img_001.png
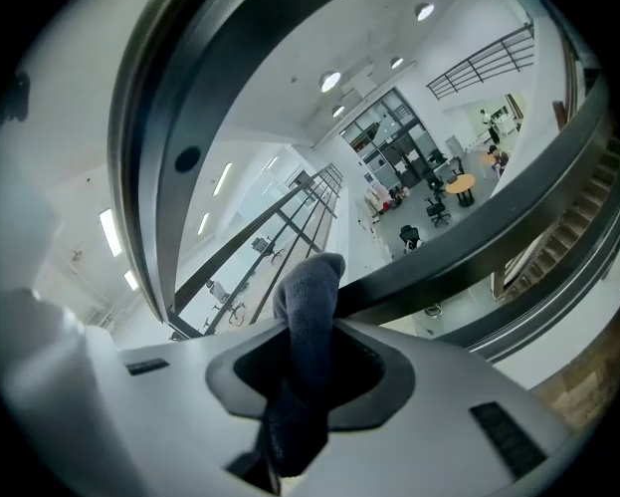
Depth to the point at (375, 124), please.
6.29 m
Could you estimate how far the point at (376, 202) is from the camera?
8.20 m
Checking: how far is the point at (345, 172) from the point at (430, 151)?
5.01 m
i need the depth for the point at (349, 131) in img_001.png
6.77 m
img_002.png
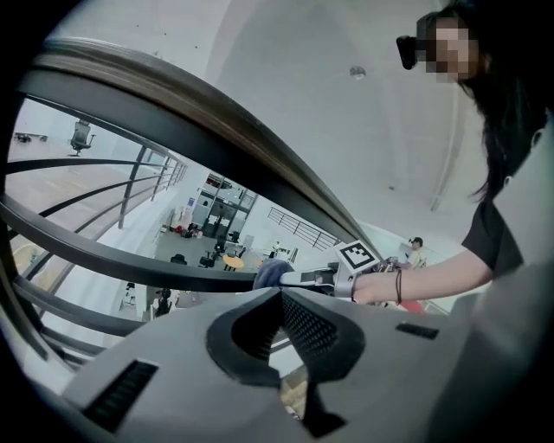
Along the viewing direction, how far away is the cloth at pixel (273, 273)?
0.28 m
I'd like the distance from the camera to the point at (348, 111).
2.43 m
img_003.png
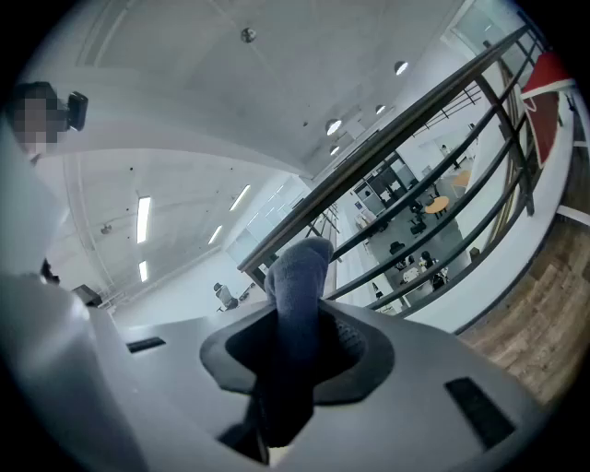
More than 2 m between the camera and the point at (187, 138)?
No
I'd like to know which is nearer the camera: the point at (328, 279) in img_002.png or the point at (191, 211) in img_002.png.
The point at (328, 279) in img_002.png
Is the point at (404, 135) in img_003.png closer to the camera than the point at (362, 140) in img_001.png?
Yes
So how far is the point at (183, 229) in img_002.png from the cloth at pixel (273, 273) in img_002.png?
9.43 m
